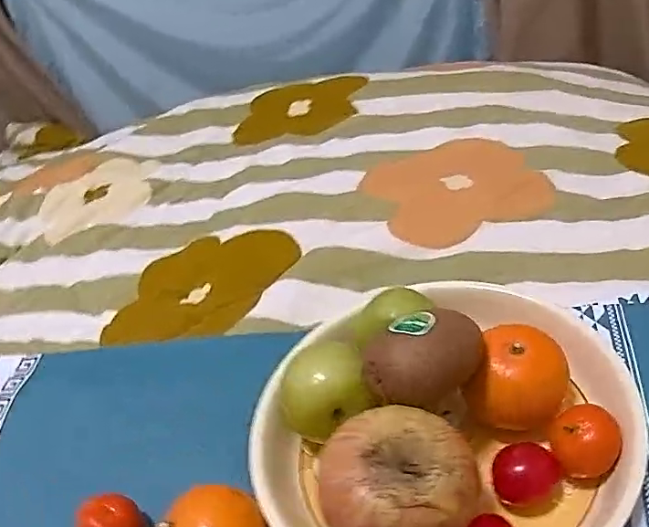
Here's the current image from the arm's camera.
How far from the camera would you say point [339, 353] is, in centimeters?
around 28.1 centimeters
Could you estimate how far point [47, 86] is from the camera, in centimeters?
around 154.3 centimeters
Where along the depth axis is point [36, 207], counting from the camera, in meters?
around 1.112 meters
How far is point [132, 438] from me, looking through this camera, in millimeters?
around 344 millimeters
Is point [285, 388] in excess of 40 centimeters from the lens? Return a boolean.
false
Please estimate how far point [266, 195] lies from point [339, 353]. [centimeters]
around 65.8 centimeters
